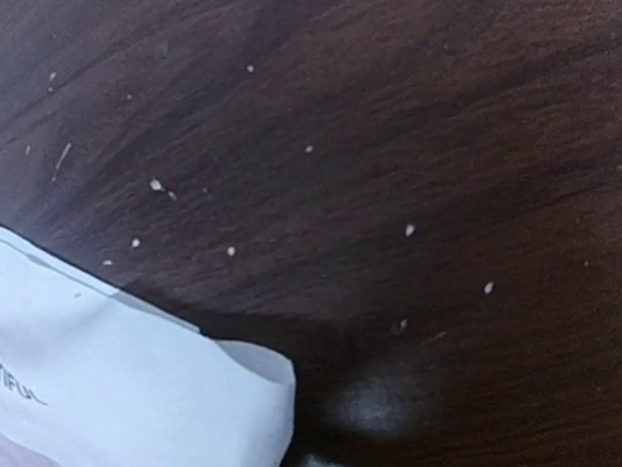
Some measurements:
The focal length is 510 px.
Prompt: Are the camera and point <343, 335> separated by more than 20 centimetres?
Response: No.

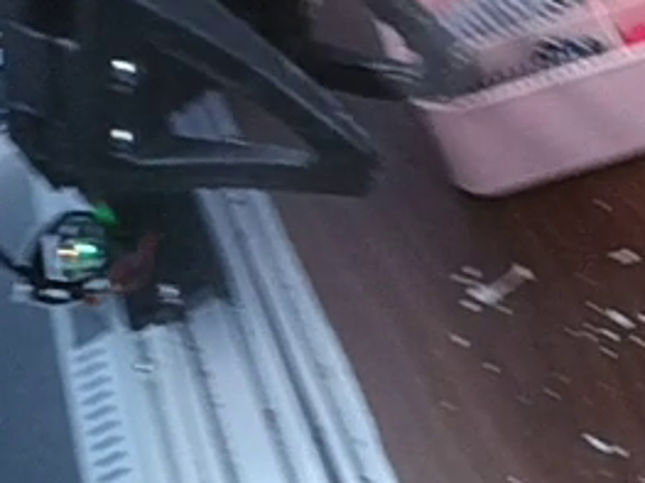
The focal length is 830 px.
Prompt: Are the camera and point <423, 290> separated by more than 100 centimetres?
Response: No.

